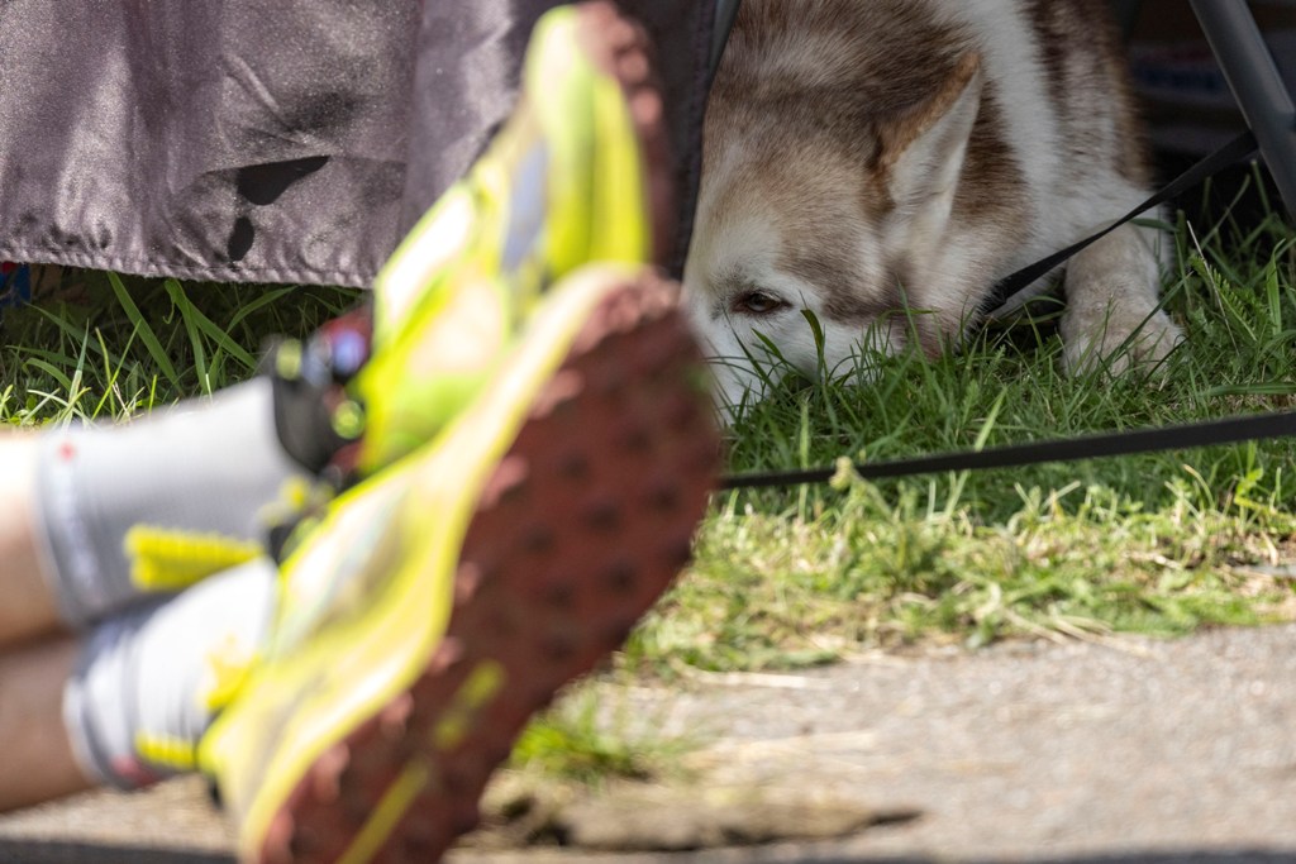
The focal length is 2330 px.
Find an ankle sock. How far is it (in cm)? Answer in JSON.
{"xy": [161, 500], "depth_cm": 98.3}
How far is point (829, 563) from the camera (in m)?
1.266
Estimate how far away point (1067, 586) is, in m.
1.241
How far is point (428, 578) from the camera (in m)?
0.910
